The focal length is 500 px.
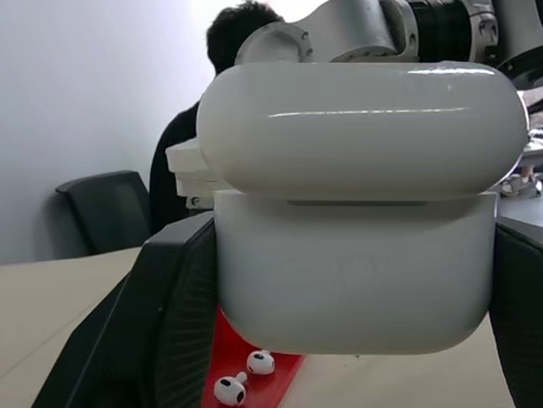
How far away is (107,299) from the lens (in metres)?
0.072

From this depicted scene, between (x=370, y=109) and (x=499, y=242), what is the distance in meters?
0.036

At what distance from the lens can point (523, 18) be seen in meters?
0.313

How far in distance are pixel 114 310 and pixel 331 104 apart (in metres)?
0.043

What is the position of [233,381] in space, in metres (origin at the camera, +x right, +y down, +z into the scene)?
(-0.022, 0.108, 0.306)

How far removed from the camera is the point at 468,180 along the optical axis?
0.075 metres

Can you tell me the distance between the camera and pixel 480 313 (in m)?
0.085

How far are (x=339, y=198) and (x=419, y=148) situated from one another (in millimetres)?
16

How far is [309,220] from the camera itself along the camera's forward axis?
0.086 m

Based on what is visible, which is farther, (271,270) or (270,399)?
(270,399)

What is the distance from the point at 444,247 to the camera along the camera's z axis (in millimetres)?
82

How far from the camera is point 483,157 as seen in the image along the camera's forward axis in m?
0.073

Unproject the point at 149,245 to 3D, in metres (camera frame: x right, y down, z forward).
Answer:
(-0.020, 0.007, 0.083)

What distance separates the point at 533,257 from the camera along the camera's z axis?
7.4 cm

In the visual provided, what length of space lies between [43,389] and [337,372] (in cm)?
32.2

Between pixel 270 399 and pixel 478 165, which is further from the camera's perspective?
pixel 270 399

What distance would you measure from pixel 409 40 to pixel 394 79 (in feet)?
0.874

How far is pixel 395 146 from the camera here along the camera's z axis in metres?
0.074

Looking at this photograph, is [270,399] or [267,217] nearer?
[267,217]

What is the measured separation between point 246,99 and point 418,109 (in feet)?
0.089

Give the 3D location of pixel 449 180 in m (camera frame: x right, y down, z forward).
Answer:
(0.028, -0.004, 0.076)
